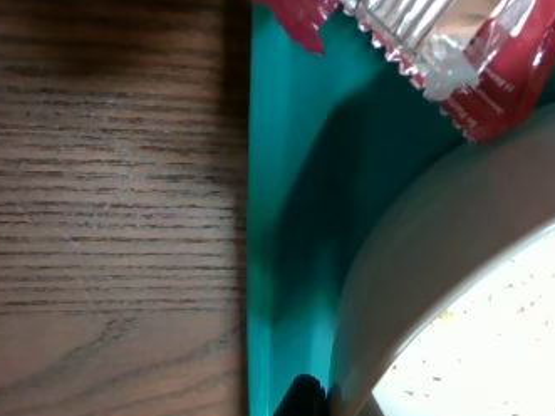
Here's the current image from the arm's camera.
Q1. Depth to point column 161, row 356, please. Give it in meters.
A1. 0.13 m

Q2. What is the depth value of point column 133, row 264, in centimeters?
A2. 11 cm

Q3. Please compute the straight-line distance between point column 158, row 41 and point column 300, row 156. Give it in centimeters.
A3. 3 cm

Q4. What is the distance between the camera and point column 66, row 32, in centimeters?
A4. 8 cm

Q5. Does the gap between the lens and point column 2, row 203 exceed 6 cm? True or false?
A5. True

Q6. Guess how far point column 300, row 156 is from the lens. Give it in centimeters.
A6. 9 cm

